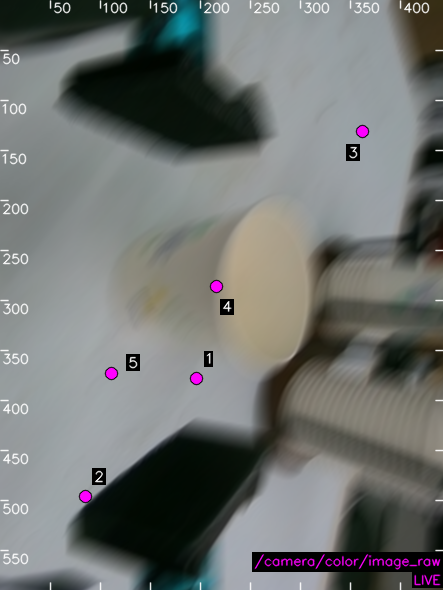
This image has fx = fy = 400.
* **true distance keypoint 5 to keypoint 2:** 0.06 meters
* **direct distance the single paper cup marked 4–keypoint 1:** 0.12 meters
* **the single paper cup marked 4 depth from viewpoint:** 0.15 meters
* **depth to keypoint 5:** 0.20 meters
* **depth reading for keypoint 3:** 0.45 meters
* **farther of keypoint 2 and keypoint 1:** keypoint 1
